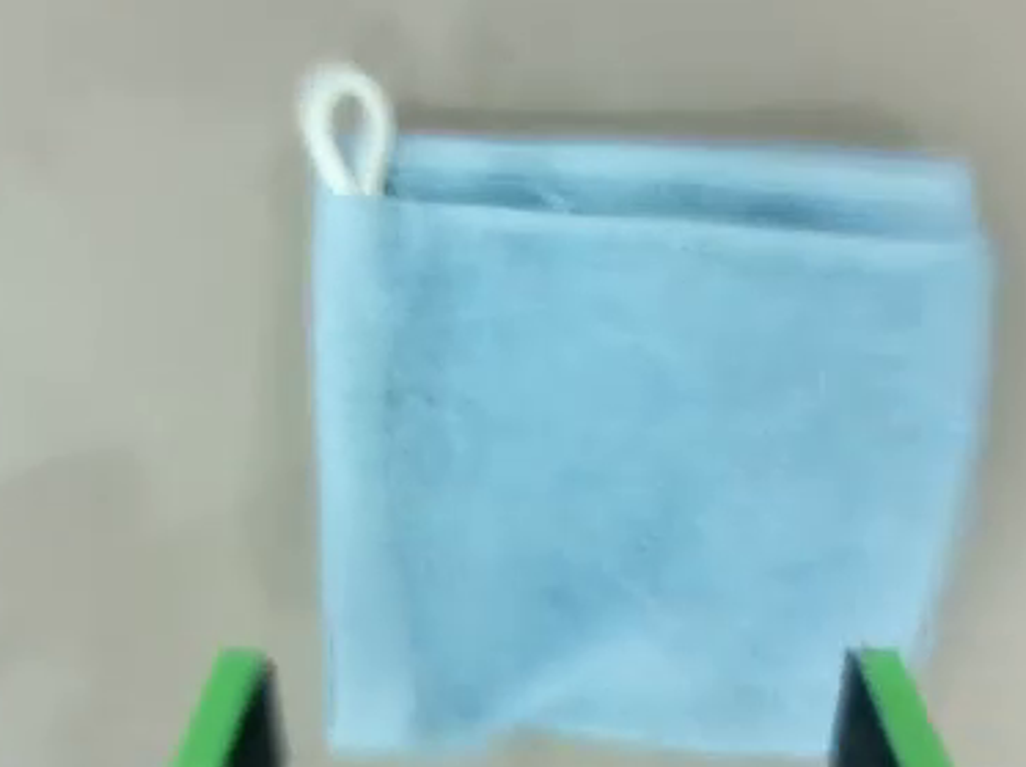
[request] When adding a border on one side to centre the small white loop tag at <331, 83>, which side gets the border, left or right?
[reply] left
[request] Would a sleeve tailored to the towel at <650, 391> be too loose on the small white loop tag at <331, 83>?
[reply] yes
